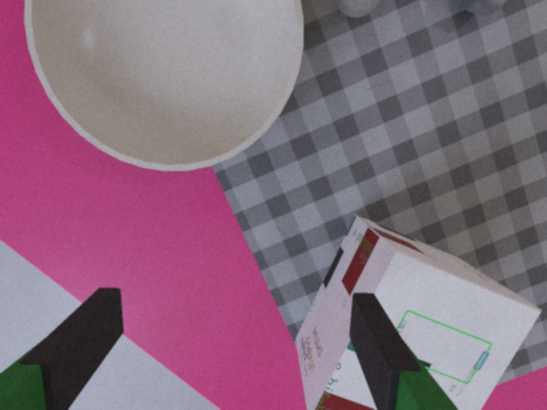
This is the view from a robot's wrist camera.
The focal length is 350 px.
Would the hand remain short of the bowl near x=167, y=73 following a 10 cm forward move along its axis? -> no
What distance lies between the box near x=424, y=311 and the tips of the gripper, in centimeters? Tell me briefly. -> 7.9 cm, roughly.
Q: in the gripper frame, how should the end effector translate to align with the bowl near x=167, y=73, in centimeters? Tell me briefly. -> 4.2 cm to the left and 9.0 cm up.
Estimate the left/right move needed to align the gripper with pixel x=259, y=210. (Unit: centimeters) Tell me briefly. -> Approximately 0.5 cm to the right.
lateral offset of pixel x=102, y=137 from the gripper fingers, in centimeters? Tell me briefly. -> Probably 6.8 cm to the left.
